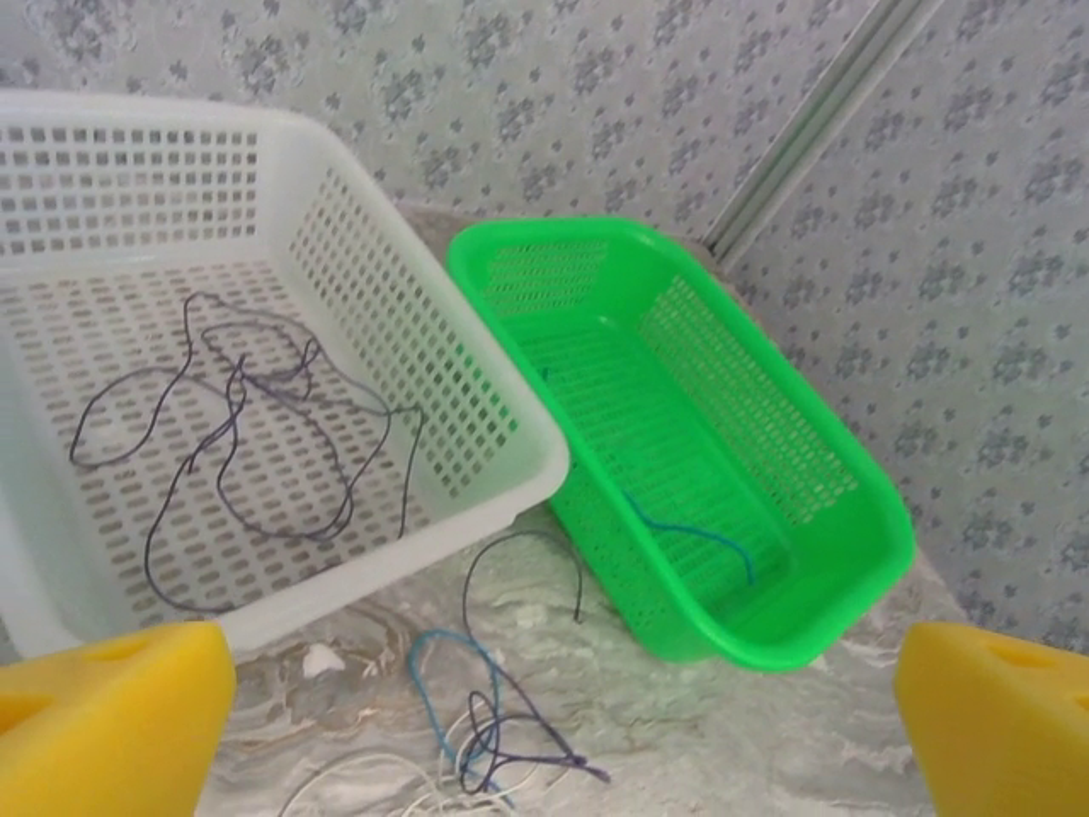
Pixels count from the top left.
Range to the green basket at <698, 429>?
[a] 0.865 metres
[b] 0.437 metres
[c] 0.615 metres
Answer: [c]
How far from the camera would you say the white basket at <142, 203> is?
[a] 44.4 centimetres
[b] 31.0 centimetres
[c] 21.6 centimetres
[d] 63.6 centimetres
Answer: [a]
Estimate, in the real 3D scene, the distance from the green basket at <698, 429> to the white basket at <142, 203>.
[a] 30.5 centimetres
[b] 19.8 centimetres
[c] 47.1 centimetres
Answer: [c]
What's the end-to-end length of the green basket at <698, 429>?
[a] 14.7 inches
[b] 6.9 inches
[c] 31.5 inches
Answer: [a]
